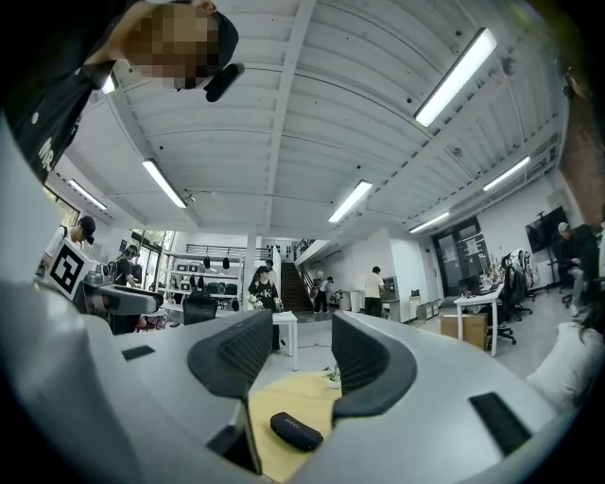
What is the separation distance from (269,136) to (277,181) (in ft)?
2.862

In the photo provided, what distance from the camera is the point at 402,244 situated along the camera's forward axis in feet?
13.249

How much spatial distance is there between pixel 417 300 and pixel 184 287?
5.771 meters

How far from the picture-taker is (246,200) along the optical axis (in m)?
2.965

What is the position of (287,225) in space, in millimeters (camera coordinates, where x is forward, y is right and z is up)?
(4159, -385, 437)

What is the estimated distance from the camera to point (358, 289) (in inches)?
193.23

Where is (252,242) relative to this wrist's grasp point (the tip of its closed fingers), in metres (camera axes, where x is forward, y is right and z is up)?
(3.807, -1.347, -0.007)

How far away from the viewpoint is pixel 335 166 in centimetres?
216.6

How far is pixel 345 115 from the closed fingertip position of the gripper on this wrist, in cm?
207.4

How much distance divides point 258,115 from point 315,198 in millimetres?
1929

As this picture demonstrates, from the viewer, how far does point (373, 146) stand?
173.6cm

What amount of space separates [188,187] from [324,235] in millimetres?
3818

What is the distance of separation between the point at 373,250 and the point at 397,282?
1.321m

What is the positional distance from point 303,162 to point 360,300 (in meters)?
4.789

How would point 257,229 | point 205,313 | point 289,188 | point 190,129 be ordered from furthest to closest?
point 257,229, point 289,188, point 205,313, point 190,129

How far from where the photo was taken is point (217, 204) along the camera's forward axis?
3.016 m

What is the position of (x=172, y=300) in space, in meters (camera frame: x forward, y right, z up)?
(2.869, -3.397, -1.584)

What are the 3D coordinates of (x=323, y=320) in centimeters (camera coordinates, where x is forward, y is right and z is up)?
(373.4, 64.7, -229.4)

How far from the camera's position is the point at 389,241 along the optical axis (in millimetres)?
3916

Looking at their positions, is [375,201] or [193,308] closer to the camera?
[193,308]

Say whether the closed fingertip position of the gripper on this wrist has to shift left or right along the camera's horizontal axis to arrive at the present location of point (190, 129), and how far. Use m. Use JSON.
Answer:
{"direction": "left", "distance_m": 1.451}

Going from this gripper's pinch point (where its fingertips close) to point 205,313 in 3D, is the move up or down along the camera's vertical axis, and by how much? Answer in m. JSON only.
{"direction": "down", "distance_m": 1.053}

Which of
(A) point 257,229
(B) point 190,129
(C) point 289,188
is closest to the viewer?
(B) point 190,129

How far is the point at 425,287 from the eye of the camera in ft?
12.401

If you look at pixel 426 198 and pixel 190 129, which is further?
pixel 426 198

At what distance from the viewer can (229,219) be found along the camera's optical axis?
12.144 ft

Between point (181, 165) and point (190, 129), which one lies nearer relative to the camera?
point (190, 129)
